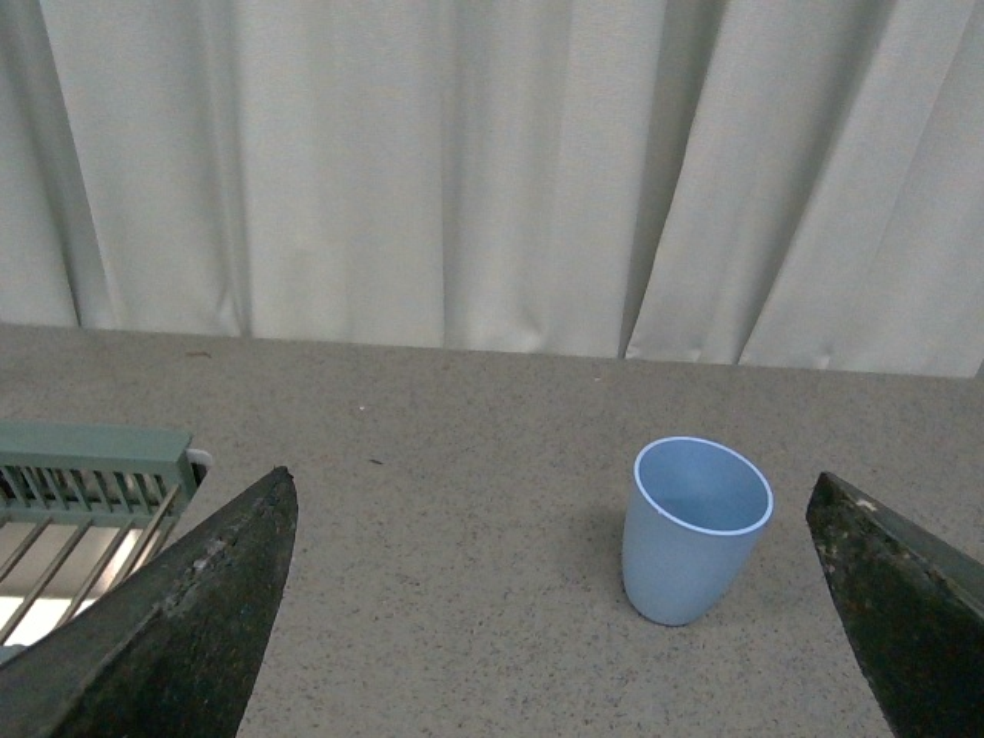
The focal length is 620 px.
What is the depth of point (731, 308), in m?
0.64
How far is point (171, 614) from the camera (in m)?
0.07
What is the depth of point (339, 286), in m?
0.63
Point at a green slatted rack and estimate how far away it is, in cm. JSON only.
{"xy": [93, 469], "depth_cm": 49.0}
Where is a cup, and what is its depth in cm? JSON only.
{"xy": [695, 532], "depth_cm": 32.5}
